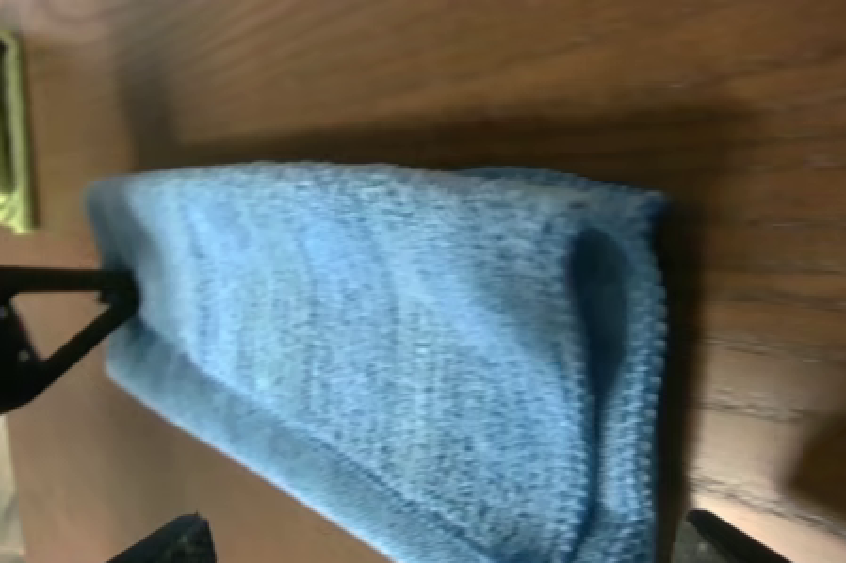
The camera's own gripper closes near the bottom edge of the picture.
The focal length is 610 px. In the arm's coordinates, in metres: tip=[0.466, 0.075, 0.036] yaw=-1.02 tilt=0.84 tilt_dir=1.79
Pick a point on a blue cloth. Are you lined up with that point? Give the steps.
Blue cloth: at (392, 337)
Where the gripper would land if it went straight down: (573, 491)
Offset right in the image ≈ -0.057 m
Offset up in the image ≈ 0.023 m
Image right, in the arm's axes = (cos(yaw), sin(yaw)) = (cos(-1.02), sin(-1.02)) = (0.523, -0.852)
Image up, in the arm's axes = (-sin(yaw), cos(yaw)) = (0.852, 0.523)
Move = offset right × image right + offset up × image up = -0.057 × (0.523, -0.852) + 0.023 × (0.852, 0.523) = (-0.010, 0.061) m
Goal = tip + move = (0.466, 0.075) + (-0.010, 0.061) = (0.456, 0.136) m
Distance to move = √((-0.010)² + 0.061²) = 0.062 m
Lined up (within 0.02 m)? 0.062 ≥ 0.02, so no
